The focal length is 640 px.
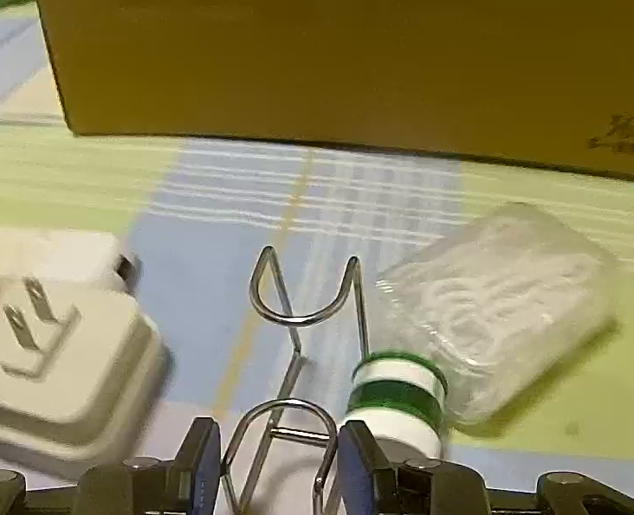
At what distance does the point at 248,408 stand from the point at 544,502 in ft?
0.467

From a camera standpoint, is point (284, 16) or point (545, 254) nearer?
point (545, 254)

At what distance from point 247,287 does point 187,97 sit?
12.4cm

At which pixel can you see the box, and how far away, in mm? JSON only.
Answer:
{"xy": [367, 27], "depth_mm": 285}

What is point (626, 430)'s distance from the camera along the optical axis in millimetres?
201

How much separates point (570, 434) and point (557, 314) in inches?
1.61

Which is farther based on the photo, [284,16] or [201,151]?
[201,151]

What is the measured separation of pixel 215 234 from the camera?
283 mm

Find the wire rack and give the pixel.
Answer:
(294, 364)

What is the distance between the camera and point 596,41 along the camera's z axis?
269mm

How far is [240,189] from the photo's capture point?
0.309 meters

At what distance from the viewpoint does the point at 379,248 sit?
10.83 inches

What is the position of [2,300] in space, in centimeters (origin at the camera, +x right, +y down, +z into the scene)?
(-10.9, 1.5, 20.7)

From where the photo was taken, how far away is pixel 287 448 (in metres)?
0.199

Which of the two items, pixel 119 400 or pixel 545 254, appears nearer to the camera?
pixel 119 400

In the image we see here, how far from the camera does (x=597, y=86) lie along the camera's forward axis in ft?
0.935

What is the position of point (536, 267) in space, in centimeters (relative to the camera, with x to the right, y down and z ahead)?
(7.9, 0.3, 22.4)

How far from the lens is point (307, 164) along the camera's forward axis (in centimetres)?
32.4

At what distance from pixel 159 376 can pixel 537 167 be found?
0.217 meters
